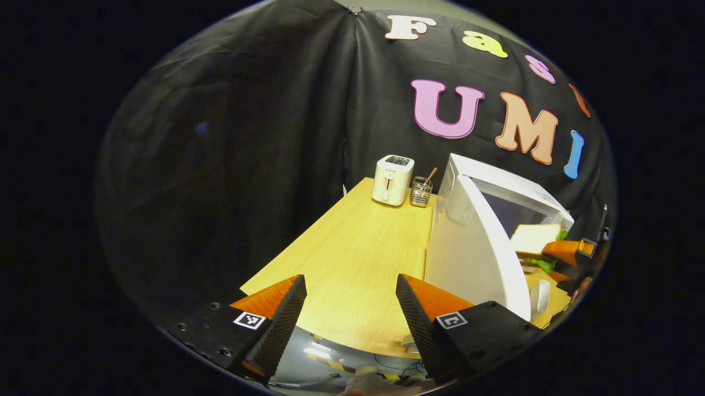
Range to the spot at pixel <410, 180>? 67.7 centimeters
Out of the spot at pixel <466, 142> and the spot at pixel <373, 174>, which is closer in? the spot at pixel <466, 142>
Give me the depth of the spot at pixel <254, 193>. 49.1 centimeters
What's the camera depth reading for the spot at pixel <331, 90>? 62.4 centimeters
